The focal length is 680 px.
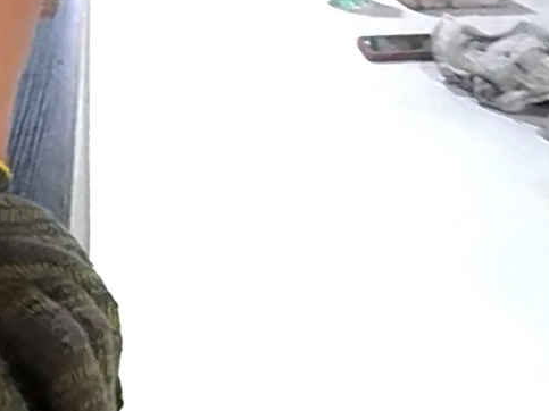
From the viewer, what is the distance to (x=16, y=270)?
0.278 metres

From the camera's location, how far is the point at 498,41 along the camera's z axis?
0.734m

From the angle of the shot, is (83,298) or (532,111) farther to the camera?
(532,111)

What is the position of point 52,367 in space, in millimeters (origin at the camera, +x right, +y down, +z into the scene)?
(-80, 58, 251)

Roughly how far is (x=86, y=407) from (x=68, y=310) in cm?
4.1

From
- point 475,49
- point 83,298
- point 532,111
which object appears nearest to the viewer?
point 83,298

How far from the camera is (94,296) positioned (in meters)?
0.292

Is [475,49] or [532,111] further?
[475,49]

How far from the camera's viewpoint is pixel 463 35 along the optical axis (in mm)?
735

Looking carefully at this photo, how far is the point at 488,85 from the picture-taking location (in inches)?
27.45

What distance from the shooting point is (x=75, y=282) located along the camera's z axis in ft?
0.952

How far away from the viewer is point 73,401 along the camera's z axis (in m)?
0.247

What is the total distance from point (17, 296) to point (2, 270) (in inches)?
0.60

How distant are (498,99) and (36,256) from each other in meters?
0.524

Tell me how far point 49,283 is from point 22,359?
0.038m

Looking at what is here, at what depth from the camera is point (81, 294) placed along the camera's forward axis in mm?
286

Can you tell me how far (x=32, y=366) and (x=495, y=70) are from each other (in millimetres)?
588

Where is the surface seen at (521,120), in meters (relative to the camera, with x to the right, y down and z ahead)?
(0.245, -0.084, 0.661)

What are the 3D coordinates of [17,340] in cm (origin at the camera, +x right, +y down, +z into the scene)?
(-9.5, 5.0, 25.7)

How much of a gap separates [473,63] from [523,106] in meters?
0.096

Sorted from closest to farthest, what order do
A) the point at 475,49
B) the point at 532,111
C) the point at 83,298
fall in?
the point at 83,298, the point at 532,111, the point at 475,49

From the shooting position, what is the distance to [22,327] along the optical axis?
0.257 metres
